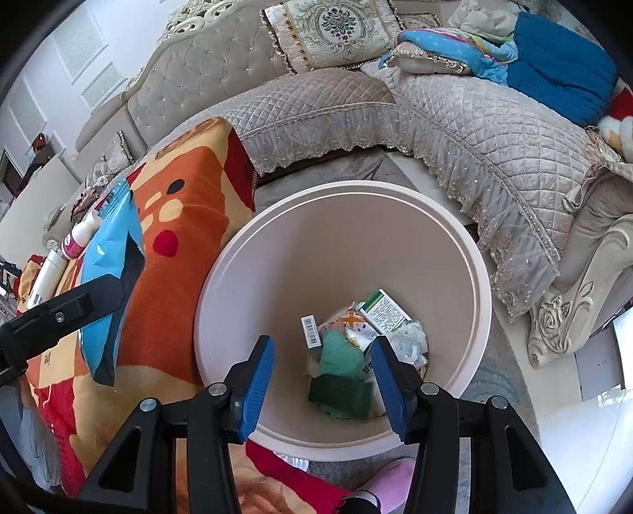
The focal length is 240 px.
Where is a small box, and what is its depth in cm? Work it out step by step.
Position in the image: (385, 310)
Opposite edges: (372, 326), (396, 303)
Size in the image = √((396 − 372)² + (326 − 303)²) = 33 px
Actual size ≈ 5.3 cm
Depth = focal length × actual size / size in the image = 240 × 5.3 / 33 = 38.5 cm
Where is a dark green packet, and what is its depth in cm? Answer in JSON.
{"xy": [342, 391], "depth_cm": 29.3}
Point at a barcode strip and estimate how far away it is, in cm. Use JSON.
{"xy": [311, 330], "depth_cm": 32.5}
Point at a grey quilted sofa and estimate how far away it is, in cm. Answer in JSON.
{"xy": [494, 126], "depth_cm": 33.9}
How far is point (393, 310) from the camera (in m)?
0.374
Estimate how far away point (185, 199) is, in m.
0.223
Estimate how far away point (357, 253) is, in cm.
32.8
